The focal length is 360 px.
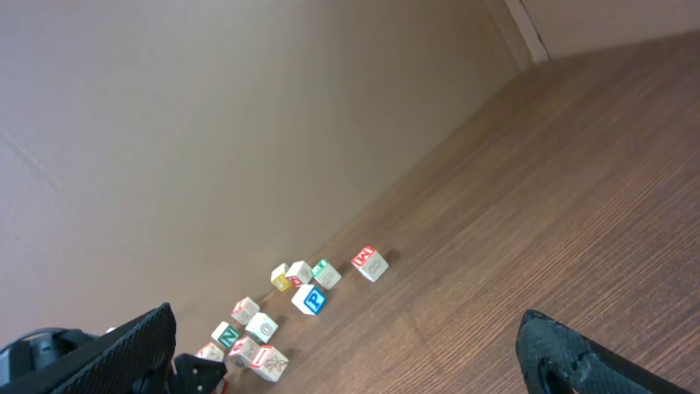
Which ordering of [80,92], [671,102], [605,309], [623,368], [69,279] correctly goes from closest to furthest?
[623,368], [605,309], [671,102], [80,92], [69,279]

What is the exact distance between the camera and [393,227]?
0.54 metres

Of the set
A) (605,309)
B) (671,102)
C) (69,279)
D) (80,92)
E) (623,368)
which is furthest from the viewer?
(69,279)

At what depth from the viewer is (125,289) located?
57.7 centimetres

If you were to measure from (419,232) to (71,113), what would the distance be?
0.52 metres

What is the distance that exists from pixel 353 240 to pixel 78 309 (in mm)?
457

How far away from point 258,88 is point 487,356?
480 mm

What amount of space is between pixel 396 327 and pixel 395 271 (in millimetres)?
89

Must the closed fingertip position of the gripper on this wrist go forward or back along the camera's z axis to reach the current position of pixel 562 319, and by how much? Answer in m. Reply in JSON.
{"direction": "forward", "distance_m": 0.169}

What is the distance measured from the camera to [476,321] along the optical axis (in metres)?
0.31

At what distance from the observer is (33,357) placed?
1.114 ft

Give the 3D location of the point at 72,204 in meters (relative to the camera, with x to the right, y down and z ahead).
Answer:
(-0.410, 0.012, 0.525)

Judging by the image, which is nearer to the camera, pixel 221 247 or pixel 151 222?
pixel 151 222

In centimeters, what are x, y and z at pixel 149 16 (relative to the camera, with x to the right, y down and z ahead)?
(-28.0, -25.4, 49.9)

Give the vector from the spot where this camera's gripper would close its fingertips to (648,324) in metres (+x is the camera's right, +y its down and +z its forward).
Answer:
(0.193, 0.047, 0.130)

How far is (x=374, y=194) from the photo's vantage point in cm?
65.7

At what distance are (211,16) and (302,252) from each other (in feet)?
1.33

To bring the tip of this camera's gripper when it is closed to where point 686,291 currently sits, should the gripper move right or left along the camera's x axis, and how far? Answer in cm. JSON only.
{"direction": "right", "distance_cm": 21.8}

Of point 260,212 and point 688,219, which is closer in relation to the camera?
point 688,219

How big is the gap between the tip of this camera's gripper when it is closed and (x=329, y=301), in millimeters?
410

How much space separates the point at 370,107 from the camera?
61.7 centimetres

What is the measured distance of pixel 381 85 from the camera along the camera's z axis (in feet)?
2.01

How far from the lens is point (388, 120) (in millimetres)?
632

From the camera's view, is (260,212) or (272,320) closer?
(272,320)

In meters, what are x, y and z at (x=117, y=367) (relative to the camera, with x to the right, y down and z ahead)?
(-0.047, 0.035, 0.072)

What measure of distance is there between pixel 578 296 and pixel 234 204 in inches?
19.36

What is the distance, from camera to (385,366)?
33.9 cm
